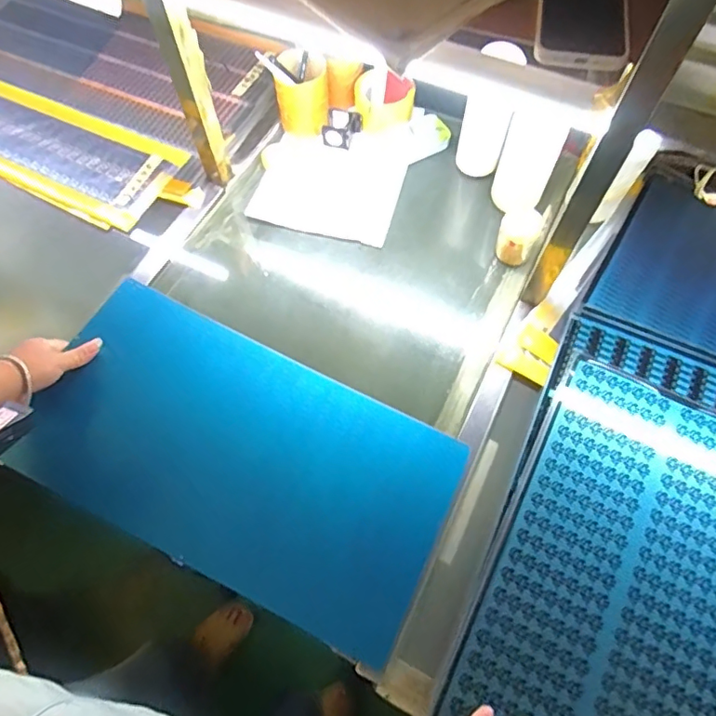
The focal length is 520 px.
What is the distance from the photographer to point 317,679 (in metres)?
1.154

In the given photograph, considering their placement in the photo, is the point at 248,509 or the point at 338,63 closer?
the point at 248,509

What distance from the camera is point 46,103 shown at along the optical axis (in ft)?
2.875

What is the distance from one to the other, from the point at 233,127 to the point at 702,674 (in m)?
0.963

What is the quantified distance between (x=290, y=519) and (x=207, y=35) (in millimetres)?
832

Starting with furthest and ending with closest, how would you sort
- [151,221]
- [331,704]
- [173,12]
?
[331,704]
[151,221]
[173,12]

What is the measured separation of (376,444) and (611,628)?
31.5 centimetres

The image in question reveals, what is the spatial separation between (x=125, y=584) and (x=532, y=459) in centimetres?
101.1

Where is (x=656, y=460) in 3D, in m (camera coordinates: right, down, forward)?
(0.353, 0.122, 0.616)

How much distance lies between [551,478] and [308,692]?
2.808 feet

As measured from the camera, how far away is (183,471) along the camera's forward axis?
2.052 ft

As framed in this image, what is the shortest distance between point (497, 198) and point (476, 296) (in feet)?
0.559

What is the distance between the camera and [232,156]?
0.842 m

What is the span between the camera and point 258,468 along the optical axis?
63.7 cm

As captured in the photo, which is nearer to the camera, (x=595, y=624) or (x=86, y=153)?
(x=595, y=624)

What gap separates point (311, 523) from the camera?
0.628m

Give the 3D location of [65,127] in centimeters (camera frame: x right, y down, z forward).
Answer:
(-48.6, -38.2, 86.5)

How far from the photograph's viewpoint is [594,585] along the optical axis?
0.561 m

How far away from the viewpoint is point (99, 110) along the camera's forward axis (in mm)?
903

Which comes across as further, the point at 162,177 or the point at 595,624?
the point at 162,177

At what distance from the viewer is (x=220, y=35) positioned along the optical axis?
926mm

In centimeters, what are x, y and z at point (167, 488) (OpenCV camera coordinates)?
(-22.5, 15.4, 61.6)

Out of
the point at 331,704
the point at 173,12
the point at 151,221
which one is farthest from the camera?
the point at 331,704
